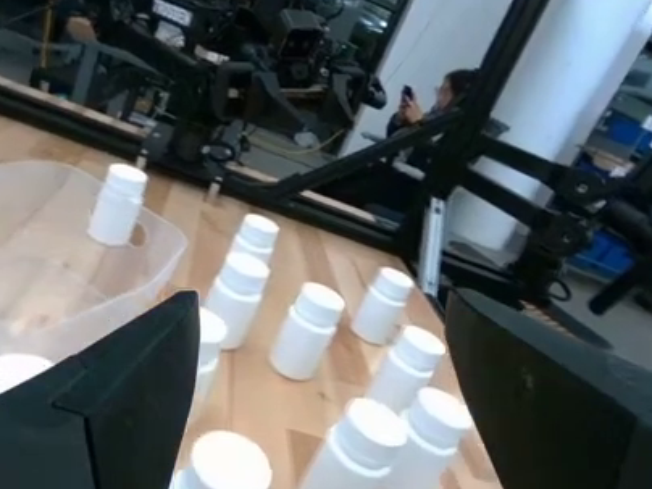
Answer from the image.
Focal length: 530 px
Would the hand remain short of the bottle at column 315, row 313 following a 50 centimeters forward move along its axis?

no

